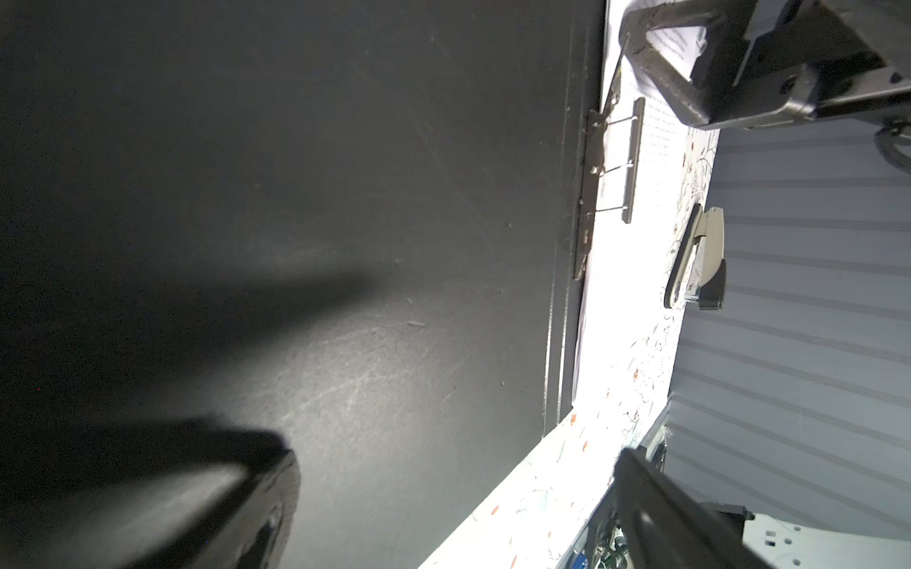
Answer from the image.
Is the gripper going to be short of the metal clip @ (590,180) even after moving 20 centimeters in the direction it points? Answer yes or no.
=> No.
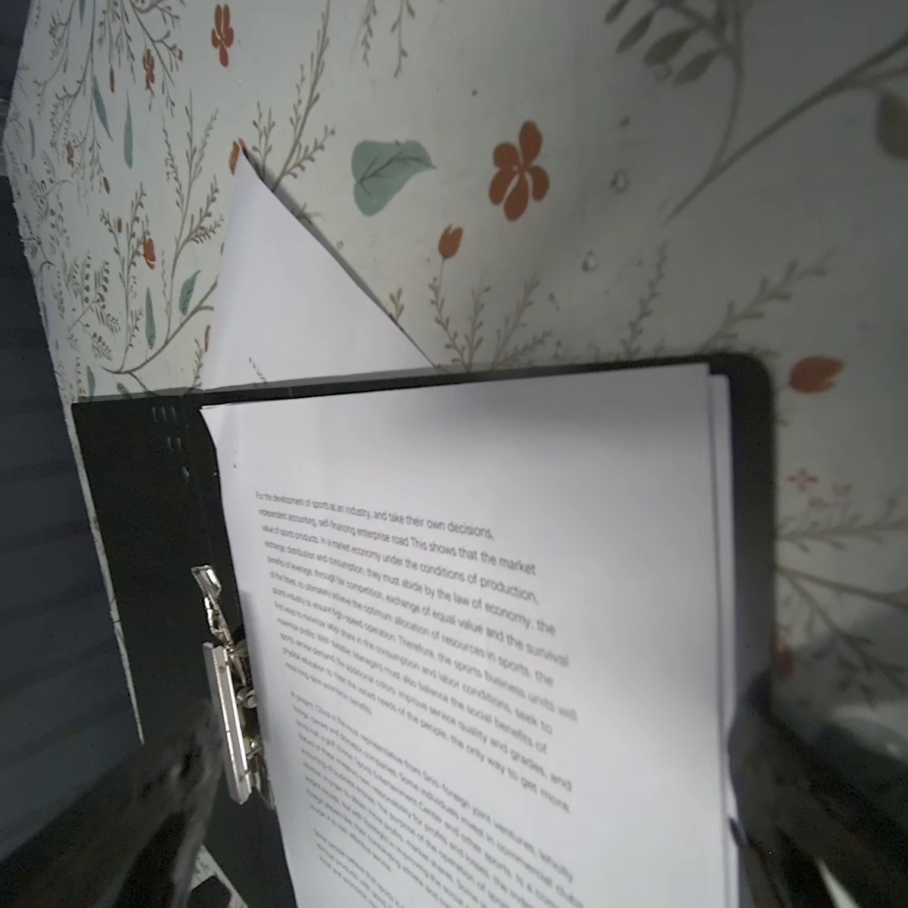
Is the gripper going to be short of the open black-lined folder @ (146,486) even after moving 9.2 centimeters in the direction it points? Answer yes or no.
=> Yes.
